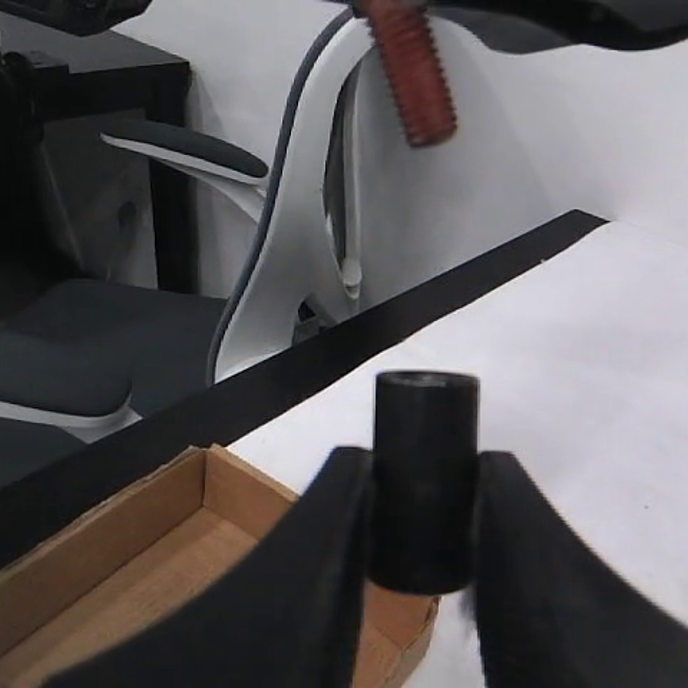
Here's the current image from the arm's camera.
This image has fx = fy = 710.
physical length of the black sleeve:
3.3 centimeters
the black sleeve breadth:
1.6 centimeters
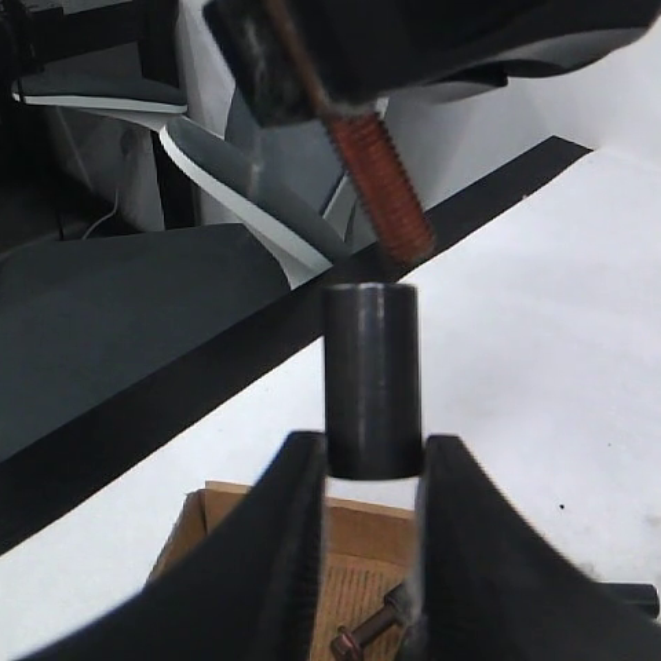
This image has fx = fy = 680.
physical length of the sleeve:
3.3 centimeters
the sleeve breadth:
1.7 centimeters
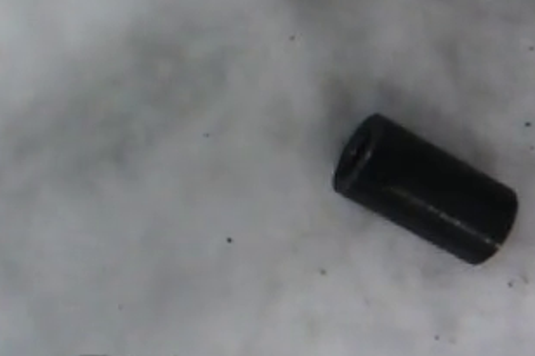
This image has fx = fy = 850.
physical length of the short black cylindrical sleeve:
3.6 centimeters
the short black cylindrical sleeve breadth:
1.6 centimeters
